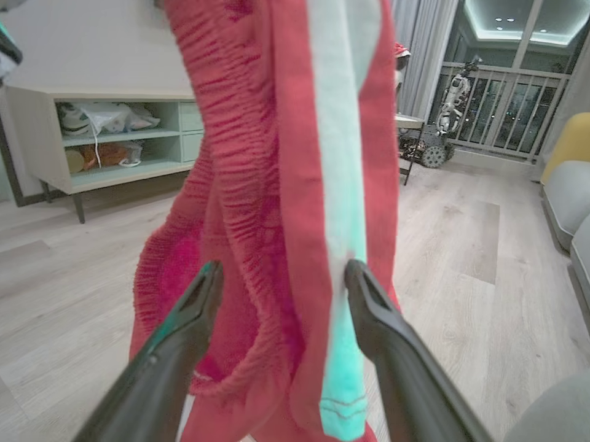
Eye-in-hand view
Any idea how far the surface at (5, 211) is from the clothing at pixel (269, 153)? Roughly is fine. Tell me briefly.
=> 1.7 m
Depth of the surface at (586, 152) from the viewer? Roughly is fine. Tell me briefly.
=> Approximately 2.2 m.
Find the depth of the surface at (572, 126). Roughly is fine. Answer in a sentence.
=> It's 2.3 m away.
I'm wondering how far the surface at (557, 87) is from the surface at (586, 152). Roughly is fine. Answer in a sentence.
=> That's roughly 1.2 m.
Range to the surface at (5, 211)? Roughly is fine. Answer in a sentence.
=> The depth is 1.3 m.
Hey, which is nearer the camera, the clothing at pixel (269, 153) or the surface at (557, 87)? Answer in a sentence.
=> The nearer one is the clothing at pixel (269, 153).
